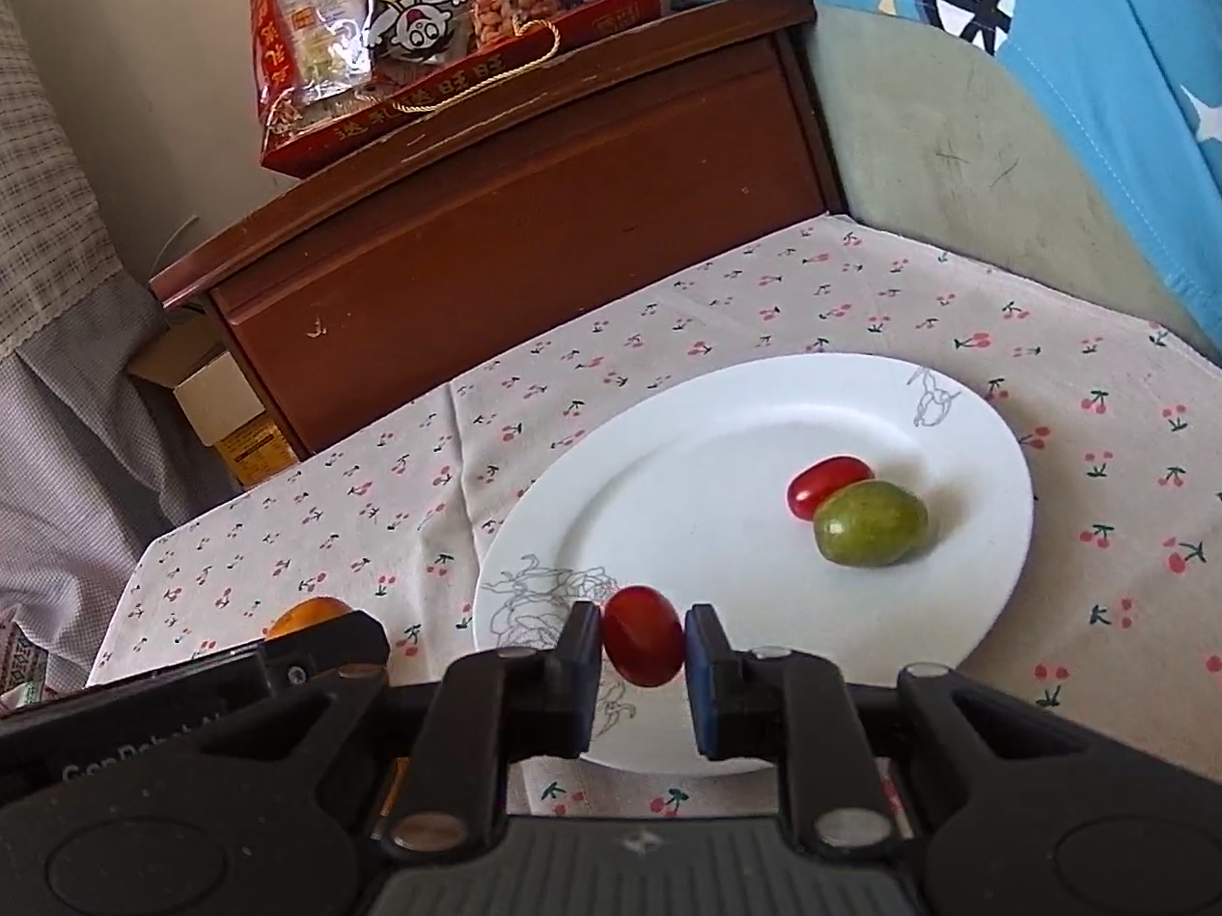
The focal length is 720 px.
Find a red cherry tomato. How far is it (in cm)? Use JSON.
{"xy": [644, 636], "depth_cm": 13.3}
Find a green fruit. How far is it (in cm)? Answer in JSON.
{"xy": [872, 521], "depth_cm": 20.7}
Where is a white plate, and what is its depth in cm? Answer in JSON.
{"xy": [698, 478], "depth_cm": 29.0}
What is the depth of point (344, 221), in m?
0.427
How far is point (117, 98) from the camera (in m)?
0.651
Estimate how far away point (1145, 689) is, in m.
0.147
